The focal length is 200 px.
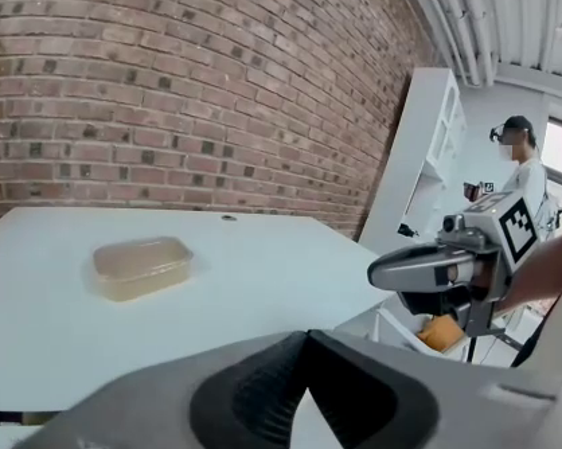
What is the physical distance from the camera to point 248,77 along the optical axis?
2.139 ft

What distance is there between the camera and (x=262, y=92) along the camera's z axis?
2.312 ft

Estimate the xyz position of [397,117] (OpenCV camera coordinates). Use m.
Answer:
(0.796, -0.773, 1.206)

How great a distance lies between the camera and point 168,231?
53.6cm

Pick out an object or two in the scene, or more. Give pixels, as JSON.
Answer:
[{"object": "person", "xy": [525, 170]}]

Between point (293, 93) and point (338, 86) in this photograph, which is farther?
point (338, 86)

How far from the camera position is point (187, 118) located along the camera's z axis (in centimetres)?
61.2

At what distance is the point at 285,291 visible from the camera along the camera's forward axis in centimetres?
41.3

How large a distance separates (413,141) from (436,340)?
3.721ft

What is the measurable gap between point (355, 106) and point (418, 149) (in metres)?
0.49

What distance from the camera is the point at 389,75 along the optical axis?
1.00 metres

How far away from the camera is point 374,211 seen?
4.292 feet

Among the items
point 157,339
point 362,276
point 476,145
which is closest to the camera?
point 157,339

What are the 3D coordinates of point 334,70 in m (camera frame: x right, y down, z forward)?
(0.228, -0.731, 0.812)

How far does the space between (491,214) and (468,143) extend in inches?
92.96

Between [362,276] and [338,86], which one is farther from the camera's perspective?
[338,86]

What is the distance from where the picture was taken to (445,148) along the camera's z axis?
3.895ft

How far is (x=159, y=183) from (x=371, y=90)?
45.69 inches
